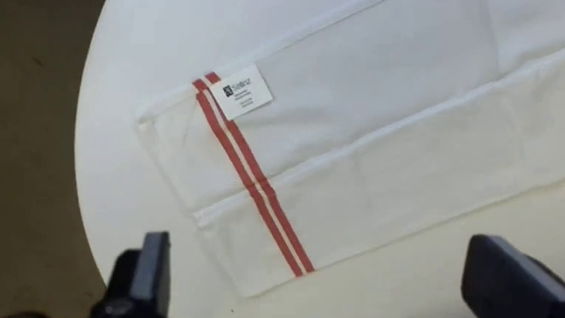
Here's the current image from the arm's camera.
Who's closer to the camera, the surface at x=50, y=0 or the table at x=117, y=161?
table at x=117, y=161
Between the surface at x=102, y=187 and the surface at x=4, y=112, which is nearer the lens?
surface at x=102, y=187
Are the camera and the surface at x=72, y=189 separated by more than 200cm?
no
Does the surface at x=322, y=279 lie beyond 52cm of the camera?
yes
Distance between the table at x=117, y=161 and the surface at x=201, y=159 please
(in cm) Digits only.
9.1
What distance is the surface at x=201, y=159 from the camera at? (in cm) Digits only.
57.5
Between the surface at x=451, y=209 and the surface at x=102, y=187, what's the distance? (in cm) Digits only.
39.6
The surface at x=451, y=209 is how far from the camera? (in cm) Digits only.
64.3
